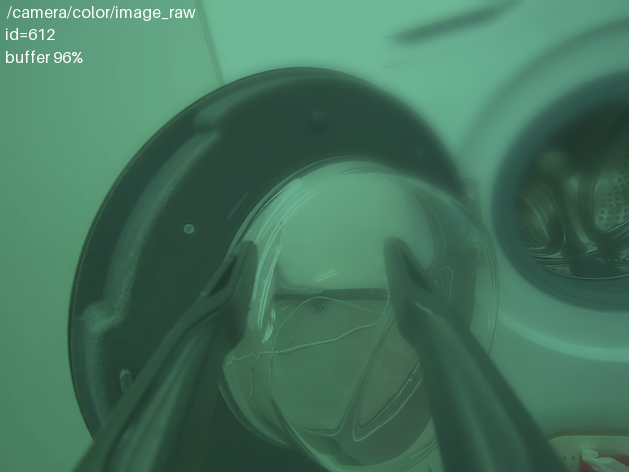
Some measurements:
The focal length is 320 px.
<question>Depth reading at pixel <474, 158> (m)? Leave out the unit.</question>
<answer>0.464</answer>
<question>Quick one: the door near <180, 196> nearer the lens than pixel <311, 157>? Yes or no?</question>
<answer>yes</answer>
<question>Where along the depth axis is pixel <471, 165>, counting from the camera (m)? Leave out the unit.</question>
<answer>0.469</answer>
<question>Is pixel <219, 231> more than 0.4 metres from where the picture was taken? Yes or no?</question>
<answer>no</answer>
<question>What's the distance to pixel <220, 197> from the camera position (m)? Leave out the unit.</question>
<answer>0.249</answer>
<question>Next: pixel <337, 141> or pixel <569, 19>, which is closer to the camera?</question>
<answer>pixel <337, 141></answer>
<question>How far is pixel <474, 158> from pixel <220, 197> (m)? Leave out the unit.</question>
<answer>0.389</answer>
